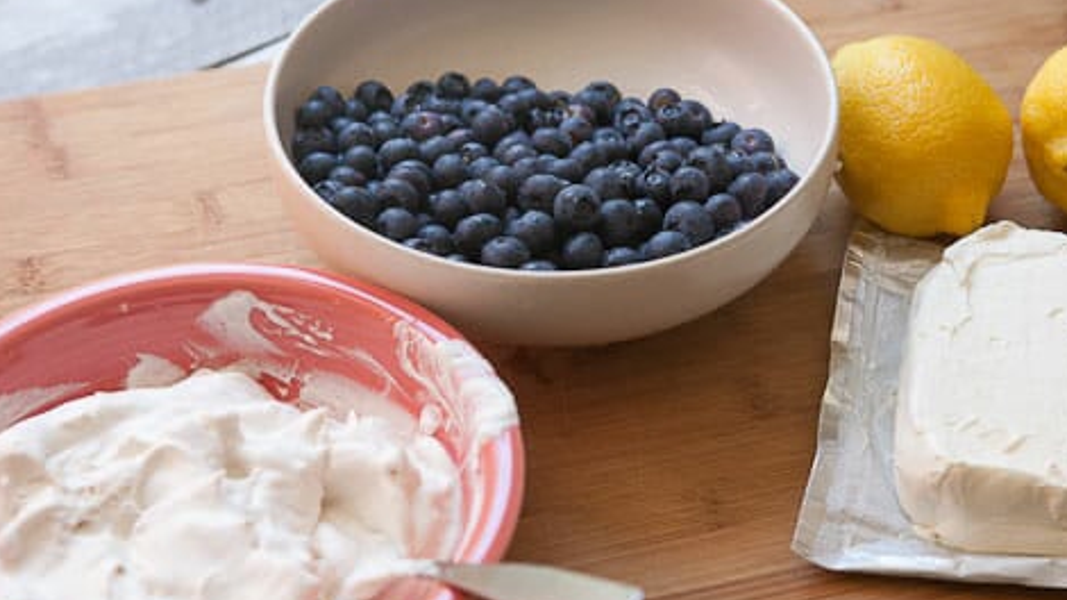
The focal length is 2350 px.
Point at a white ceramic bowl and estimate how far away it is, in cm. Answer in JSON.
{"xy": [568, 48], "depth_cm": 83.3}
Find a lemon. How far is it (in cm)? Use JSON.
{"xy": [918, 137], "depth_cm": 76.7}
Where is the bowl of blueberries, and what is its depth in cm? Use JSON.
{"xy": [555, 135], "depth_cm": 75.5}
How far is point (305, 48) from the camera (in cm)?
78.7
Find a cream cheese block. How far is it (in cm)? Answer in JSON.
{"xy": [1029, 398], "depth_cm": 70.0}
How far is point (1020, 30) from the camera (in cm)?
88.3
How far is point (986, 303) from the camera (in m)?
0.73
